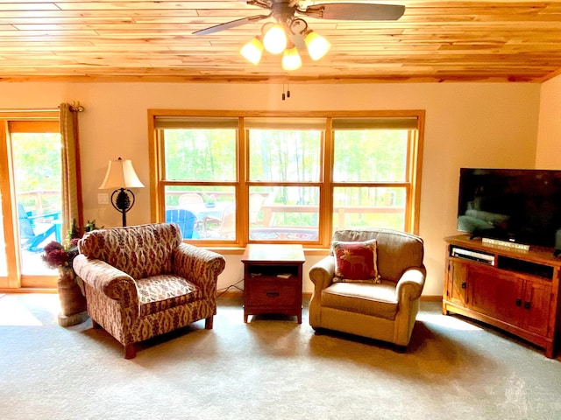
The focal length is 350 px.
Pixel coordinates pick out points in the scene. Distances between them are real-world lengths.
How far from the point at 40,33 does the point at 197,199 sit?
200 cm

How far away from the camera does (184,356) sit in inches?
106

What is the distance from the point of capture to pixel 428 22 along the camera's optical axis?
8.35ft

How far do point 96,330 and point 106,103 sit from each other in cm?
232

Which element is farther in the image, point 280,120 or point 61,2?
point 280,120

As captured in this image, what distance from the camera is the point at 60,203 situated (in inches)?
153

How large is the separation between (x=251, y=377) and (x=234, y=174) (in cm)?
218

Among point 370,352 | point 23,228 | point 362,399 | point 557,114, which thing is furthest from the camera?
point 23,228

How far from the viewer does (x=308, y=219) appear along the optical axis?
397 centimetres

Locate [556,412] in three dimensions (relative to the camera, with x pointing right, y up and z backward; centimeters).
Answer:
(168, -124, -213)

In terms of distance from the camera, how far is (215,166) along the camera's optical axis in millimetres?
3914

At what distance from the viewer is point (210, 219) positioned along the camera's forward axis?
4.00 metres

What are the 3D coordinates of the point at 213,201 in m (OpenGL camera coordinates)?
(-0.76, 0.09, -3.96)

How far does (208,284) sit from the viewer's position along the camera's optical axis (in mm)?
3074

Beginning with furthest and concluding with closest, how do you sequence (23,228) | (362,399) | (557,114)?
(23,228)
(557,114)
(362,399)

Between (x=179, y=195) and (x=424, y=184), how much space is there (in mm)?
2706

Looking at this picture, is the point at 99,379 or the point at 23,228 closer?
the point at 99,379

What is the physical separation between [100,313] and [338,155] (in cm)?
276

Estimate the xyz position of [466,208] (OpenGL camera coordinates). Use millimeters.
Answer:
(1810, 13, -3395)

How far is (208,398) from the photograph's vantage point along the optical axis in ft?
7.30

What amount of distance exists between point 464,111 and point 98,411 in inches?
160

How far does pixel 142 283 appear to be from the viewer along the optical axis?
304 centimetres

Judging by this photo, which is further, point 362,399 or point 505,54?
point 505,54
